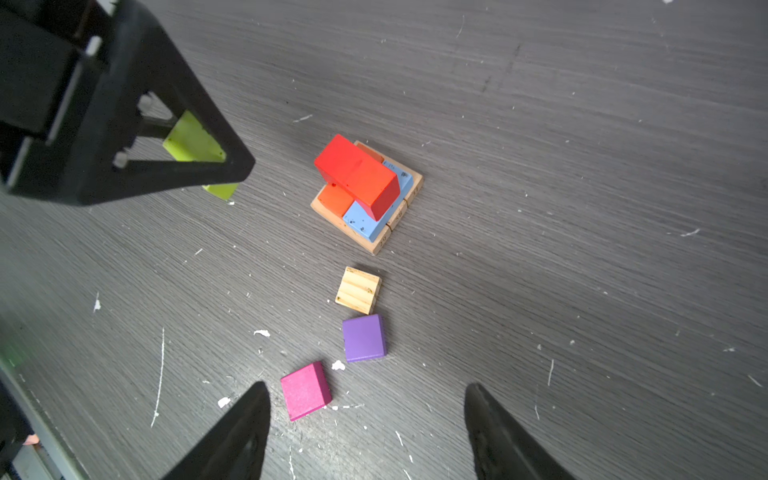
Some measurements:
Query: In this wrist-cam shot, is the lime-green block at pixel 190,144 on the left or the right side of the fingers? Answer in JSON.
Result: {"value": "left"}
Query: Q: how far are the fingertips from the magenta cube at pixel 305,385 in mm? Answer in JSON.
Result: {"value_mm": 131}
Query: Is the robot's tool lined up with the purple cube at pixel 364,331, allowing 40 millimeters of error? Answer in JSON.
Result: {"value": false}
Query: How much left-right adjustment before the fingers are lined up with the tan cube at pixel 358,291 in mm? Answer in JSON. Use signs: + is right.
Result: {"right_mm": -6}
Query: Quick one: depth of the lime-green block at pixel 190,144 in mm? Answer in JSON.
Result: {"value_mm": 153}
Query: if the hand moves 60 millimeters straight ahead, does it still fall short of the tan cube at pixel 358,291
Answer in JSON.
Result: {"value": true}
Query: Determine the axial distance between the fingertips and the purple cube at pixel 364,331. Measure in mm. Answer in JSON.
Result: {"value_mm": 94}
